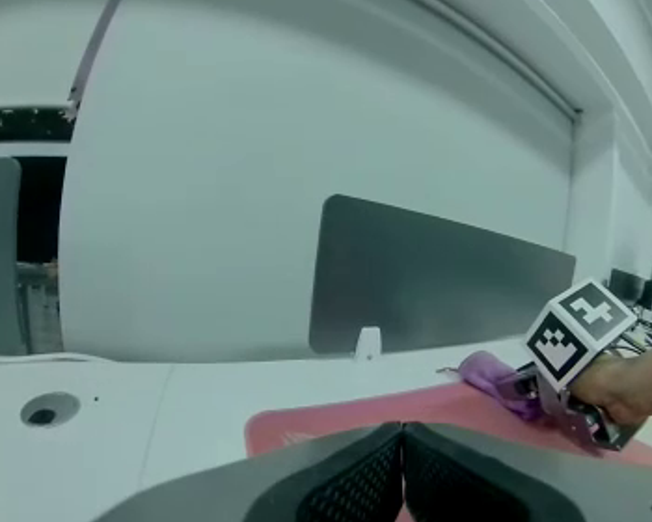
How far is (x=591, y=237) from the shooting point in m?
0.893

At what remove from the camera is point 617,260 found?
0.911m

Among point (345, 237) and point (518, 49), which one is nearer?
point (345, 237)

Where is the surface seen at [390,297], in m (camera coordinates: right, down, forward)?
(0.101, 0.058, 0.438)

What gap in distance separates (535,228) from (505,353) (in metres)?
0.732

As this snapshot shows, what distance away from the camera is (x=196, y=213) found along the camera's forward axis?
23.45 inches

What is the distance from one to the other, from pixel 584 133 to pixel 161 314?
1761 mm

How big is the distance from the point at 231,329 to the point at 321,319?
1.029 feet

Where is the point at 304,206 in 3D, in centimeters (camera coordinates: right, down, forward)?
(-5.1, -12.7, 66.3)

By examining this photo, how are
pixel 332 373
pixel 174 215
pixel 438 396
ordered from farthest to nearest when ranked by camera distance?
1. pixel 174 215
2. pixel 332 373
3. pixel 438 396

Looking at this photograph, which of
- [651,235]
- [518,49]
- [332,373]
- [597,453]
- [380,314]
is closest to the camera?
[597,453]

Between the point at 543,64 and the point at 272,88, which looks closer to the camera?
the point at 272,88

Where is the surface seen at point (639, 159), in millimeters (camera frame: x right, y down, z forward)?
(1776, -677, 973)

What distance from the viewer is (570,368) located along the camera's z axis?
17.2 cm

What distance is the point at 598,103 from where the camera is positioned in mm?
842

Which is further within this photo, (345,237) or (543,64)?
(543,64)

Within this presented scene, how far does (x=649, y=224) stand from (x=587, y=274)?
106.5cm

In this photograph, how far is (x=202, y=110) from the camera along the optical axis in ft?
1.895

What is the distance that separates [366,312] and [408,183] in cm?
46.1

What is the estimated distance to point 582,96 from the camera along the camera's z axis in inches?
33.66

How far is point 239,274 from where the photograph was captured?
632 mm

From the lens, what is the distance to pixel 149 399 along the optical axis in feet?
0.910

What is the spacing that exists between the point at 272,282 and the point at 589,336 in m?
0.597
